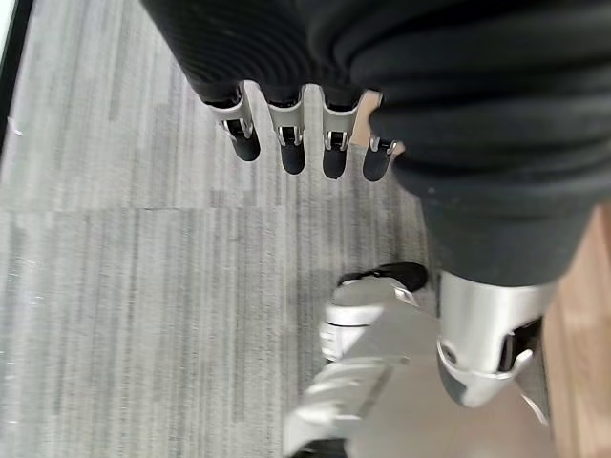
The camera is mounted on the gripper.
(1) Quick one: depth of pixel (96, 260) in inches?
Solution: 24.6
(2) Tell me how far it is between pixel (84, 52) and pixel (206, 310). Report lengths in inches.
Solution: 26.6
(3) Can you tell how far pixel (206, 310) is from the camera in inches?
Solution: 23.8
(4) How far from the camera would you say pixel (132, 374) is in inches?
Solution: 23.1
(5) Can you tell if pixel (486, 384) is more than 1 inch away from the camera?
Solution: Yep.
